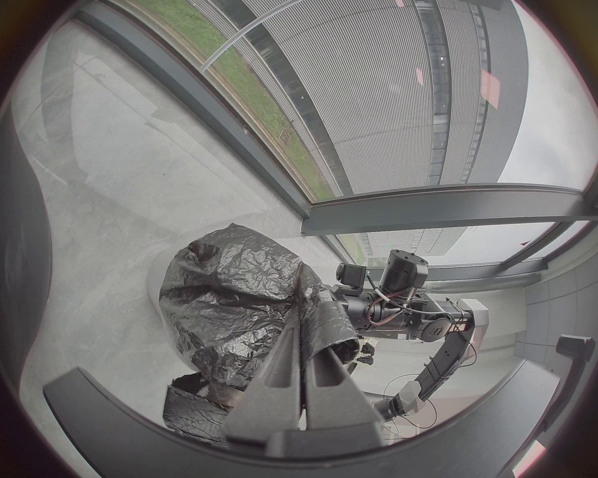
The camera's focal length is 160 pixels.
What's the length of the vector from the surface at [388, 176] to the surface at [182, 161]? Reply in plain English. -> About 704 millimeters apart.
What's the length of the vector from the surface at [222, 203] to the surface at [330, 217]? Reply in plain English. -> About 472 millimeters apart.
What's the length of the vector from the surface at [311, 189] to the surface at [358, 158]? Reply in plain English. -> About 258 millimeters apart.
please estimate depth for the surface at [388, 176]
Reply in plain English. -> Looks like 582 millimeters.
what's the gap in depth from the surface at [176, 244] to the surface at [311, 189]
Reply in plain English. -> My estimate is 403 millimeters.
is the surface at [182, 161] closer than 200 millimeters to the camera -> no
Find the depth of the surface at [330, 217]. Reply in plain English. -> Approximately 727 millimeters.
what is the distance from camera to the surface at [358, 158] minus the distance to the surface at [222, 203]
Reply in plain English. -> It's 105 millimeters deeper.
